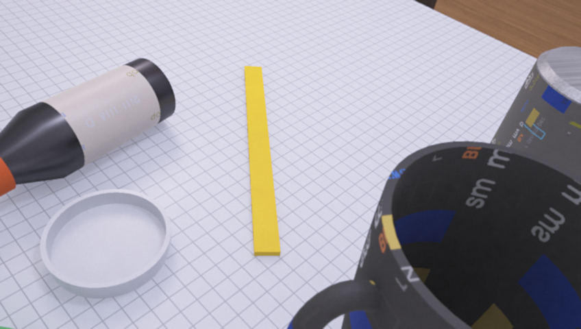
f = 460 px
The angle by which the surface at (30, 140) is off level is 39 deg.
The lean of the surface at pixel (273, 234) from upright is 90 deg.
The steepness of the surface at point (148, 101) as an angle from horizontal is 62 deg.
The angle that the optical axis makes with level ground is 43 deg.
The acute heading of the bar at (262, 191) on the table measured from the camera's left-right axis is 84 deg.
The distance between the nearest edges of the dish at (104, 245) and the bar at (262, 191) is 4.9 centimetres.
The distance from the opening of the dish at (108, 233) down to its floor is 1.0 centimetres.
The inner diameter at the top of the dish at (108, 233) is 6.3 centimetres.
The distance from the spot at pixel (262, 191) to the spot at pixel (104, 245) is 10.3 centimetres.
